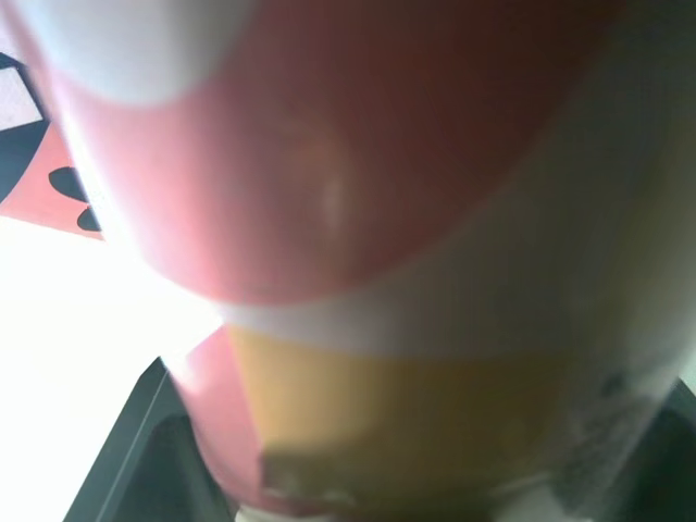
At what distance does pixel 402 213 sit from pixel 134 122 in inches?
1.91

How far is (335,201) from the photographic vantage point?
63 mm

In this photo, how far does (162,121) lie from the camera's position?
6.9 cm

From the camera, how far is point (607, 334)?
0.069 meters

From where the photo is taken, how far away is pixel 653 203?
0.066 metres

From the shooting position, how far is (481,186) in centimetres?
6.0

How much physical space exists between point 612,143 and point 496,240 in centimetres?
2.2

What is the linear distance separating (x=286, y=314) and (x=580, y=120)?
5.0 centimetres

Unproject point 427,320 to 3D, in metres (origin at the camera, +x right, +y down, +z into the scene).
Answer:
(0.011, 0.008, 0.061)

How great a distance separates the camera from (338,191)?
0.204 ft

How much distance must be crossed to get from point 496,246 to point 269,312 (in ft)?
0.115

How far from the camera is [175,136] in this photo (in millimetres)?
68

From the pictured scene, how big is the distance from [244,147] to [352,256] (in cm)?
2.3

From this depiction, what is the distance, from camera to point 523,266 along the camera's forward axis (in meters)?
0.062

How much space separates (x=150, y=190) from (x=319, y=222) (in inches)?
1.31

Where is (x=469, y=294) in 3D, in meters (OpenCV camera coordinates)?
(0.017, 0.005, 0.062)

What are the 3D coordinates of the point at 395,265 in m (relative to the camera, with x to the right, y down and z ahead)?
(0.007, 0.001, 0.063)

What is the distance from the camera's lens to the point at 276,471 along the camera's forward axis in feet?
0.191
